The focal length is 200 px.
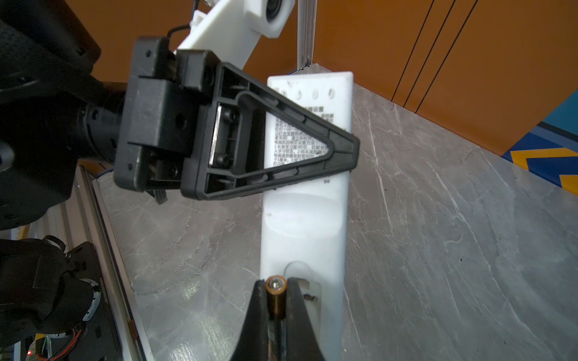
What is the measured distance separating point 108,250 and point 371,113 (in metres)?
0.643

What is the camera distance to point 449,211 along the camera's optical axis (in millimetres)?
375

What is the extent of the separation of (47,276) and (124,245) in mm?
126

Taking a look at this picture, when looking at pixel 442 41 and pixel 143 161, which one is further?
pixel 442 41

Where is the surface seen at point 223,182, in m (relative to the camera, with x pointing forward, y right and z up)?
(0.105, -0.030, -0.004)

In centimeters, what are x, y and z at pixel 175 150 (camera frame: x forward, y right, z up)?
(9.2, -4.8, 1.0)

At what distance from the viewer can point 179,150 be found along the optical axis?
94 mm

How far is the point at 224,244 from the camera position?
35.8cm

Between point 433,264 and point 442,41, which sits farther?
point 442,41

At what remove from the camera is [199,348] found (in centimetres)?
27.6

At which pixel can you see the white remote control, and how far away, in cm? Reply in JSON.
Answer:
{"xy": [306, 219], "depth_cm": 11.1}

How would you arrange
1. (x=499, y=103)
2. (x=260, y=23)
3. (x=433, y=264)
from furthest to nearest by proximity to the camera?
(x=499, y=103), (x=433, y=264), (x=260, y=23)

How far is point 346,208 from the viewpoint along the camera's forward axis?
108mm

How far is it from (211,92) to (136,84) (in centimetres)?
3.0

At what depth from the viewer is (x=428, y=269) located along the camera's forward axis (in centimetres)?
32.1

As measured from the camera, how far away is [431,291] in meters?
0.302

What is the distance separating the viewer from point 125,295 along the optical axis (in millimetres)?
324

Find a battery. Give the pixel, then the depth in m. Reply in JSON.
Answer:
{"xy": [276, 297], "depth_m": 0.080}

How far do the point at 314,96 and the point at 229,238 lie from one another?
1.029ft
